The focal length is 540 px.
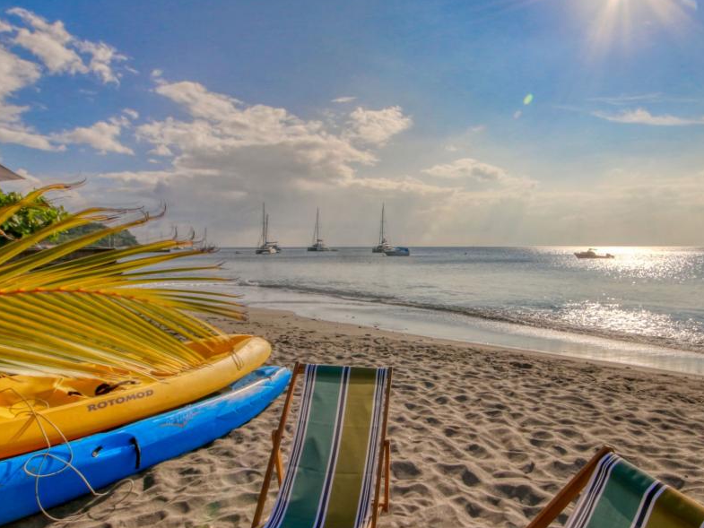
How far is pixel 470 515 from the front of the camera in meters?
3.36

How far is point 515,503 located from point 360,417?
1214mm

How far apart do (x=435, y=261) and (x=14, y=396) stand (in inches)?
2827

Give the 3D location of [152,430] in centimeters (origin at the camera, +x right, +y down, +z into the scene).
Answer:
(-149, 126, 409)

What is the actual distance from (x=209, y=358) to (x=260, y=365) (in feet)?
1.98

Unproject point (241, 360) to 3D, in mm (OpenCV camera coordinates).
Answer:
(-1116, 998, 5539)

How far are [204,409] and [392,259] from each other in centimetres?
7379

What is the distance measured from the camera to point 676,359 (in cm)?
990

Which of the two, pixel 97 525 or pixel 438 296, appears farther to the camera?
pixel 438 296

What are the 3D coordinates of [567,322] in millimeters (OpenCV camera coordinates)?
(6429, 1748, 15505)

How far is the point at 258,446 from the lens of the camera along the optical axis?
4500mm

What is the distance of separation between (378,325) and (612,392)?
786 cm

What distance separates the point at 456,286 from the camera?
2919cm

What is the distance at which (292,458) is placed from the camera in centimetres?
322

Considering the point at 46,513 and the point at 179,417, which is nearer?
the point at 46,513

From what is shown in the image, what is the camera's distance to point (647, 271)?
5301cm

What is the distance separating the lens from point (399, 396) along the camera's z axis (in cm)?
600

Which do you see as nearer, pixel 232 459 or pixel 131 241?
pixel 131 241

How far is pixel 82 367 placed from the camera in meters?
1.02

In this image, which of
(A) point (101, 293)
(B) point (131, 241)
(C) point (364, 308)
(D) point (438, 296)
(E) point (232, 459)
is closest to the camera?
(A) point (101, 293)

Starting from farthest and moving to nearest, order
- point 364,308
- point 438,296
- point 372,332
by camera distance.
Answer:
point 438,296 → point 364,308 → point 372,332

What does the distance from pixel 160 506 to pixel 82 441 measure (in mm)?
683

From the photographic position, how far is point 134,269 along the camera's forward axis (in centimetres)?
109
